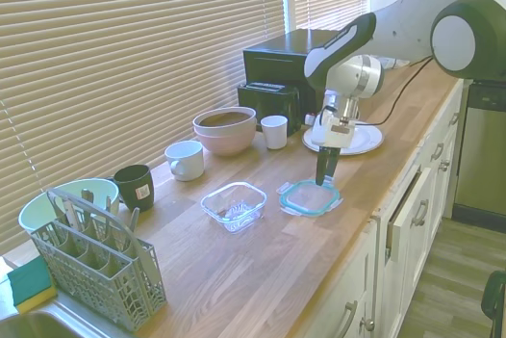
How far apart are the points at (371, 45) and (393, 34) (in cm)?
4.7
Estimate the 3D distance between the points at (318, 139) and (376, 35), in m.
0.294
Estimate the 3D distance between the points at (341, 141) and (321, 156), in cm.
7.7
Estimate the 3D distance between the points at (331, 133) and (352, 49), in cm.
25.7
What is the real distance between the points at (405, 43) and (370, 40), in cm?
6.3
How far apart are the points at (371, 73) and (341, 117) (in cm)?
14.4
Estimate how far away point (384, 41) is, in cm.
65.3
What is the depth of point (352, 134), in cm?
103.3
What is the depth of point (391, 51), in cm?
66.2
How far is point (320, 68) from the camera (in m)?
0.790
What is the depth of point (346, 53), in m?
0.715
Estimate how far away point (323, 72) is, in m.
0.796
